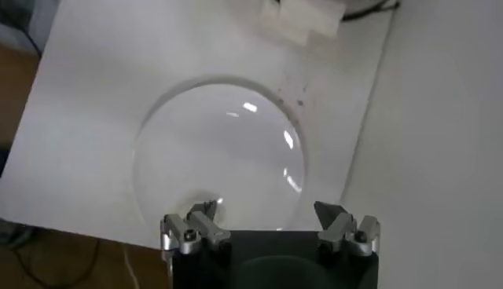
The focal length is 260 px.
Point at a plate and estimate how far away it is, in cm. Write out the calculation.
Location: (221, 150)
Edge pixels: (136, 154), (303, 157)
Apparent span = √((303 - 136)² + (157 - 154)²) = 167 px
Physical span ≈ 31.5 cm
Depth = focal length × physical span / apparent span = 260 × 31.5 / 167 = 49.0 cm
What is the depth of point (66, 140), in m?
0.43
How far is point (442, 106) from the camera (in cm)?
39.3
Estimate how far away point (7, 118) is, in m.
0.97
